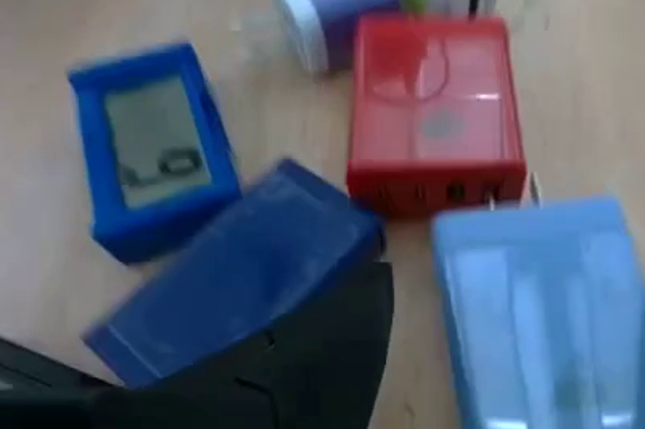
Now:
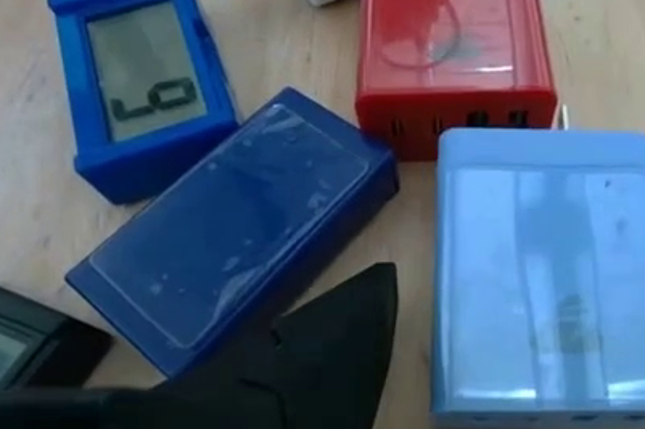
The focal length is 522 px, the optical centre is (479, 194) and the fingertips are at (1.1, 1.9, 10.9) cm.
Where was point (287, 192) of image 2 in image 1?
[285, 257]
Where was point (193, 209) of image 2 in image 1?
[201, 275]
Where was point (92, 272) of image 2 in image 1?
[109, 335]
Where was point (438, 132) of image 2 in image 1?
[427, 206]
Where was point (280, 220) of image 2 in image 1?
[280, 283]
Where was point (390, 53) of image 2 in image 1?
[378, 129]
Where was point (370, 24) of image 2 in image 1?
[361, 101]
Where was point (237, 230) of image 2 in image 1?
[241, 293]
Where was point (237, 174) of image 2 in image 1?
[240, 242]
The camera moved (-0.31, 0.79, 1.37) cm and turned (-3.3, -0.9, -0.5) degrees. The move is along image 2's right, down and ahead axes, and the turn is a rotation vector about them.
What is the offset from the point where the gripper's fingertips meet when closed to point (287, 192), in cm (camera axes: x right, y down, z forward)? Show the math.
Same point in image 1: (285, 257)
Lens distortion: small
Corrected for the turn = (285, 257) rotated by (3.3, 0.9, 0.5) degrees = (295, 225)
Shift in y = 225 - 192 = 33 px
Pixels from centre = 225 - 194 = 31 px
Depth = (focal length · move down - pixels from centre · move ahead) / shift = (522 · 0.79 - 31 · 1.37) / 33 = (412.38 - 42.47) / 33 = 369.91 / 33 = 11.2 cm
Right of the camera = (x - centre x) · depth / focal length = (287 - 479) · 11.2 / 522 = -4.1 cm
Down from the camera = (y - centre y) · depth / focal length = (192 - 194) · 11.2 / 522 = 0.0 cm
From the fingertips = (right, down, depth) - fingertips = (-4.1, 0.0, 11.2) - (1.1, 1.9, 10.9) = (-5.2, -1.9, 0.3) cm
Between the fingers? no
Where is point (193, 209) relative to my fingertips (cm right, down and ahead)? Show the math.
Same point in image 1: (201, 275)
Lens distortion: small
Corrected for the turn = (201, 275) rotated by (3.3, 0.9, 0.5) degrees = (213, 242)
Shift in y = 242 - 209 = 33 px
Pixels from centre = 242 - 194 = 48 px
Depth = (focal length · move down - pixels from centre · move ahead) / shift = (522 · 0.79 - 48 · 1.37) / 33 = (412.38 - 65.76) / 33 = 346.62 / 33 = 10.5 cm
Right of the camera = (x - centre x) · depth / focal length = (193 - 479) · 10.5 / 522 = -5.8 cm
Down from the camera = (y - centre y) · depth / focal length = (209 - 194) · 10.5 / 522 = 0.3 cm
From the fingertips = (right, down, depth) - fingertips = (-5.8, 0.3, 10.5) - (1.1, 1.9, 10.9) = (-6.9, -1.6, -0.4) cm
Between the fingers? no
